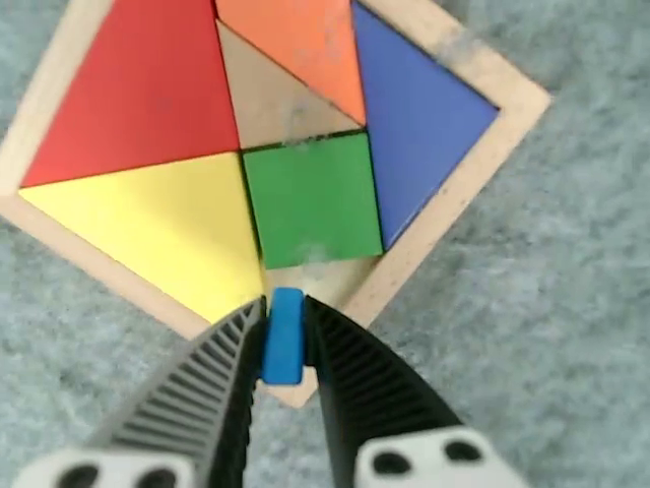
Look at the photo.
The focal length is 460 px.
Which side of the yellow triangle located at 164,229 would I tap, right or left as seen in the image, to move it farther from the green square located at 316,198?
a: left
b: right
b
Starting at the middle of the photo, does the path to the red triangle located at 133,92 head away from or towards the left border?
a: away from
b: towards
b
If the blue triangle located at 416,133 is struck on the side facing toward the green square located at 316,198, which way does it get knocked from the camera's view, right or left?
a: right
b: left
a
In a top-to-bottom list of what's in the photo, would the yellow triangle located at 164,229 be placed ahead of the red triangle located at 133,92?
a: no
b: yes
a
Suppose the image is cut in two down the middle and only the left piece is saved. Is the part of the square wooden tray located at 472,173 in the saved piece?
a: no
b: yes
a
